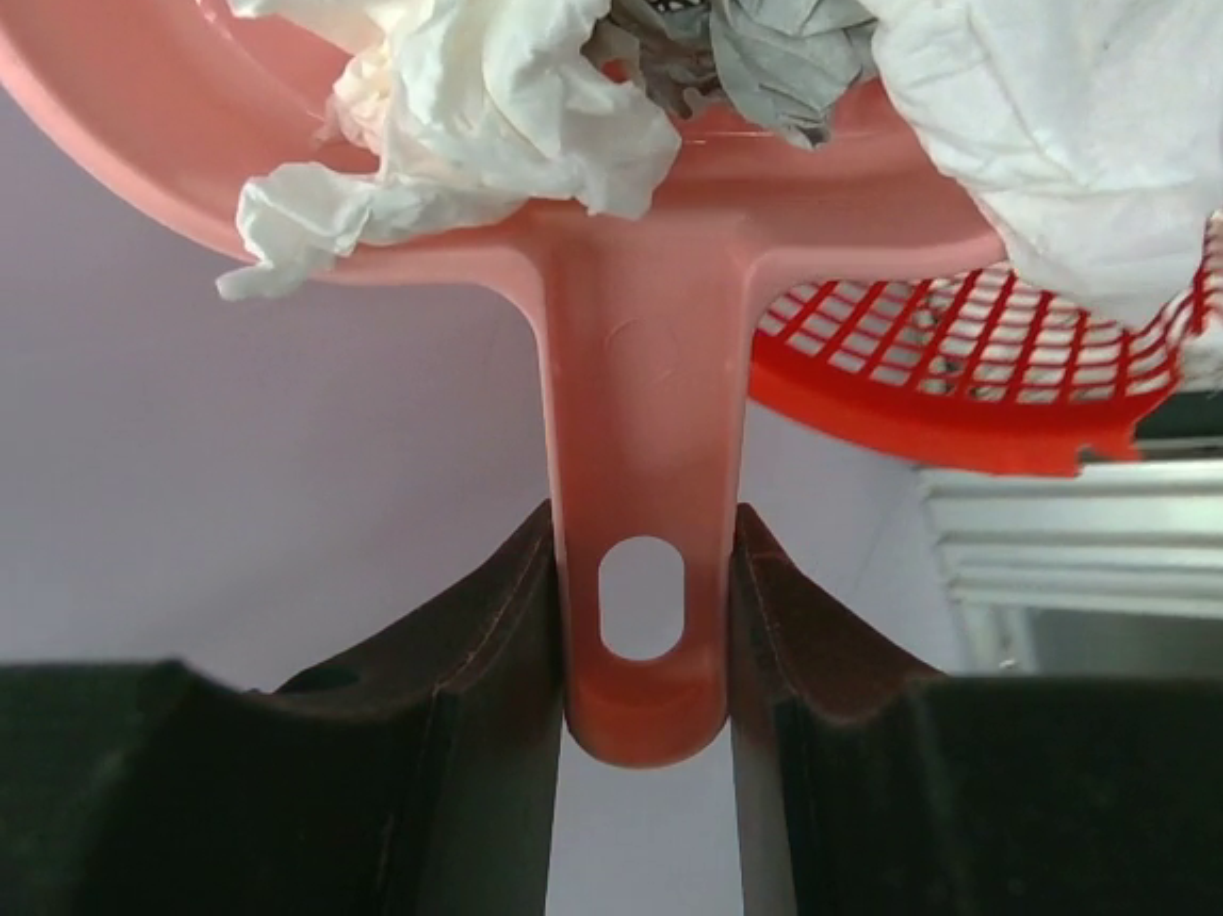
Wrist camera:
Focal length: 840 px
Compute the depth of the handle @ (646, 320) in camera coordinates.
10.5 centimetres.

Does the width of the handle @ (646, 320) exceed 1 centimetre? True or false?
True.

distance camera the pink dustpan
10.0 centimetres.

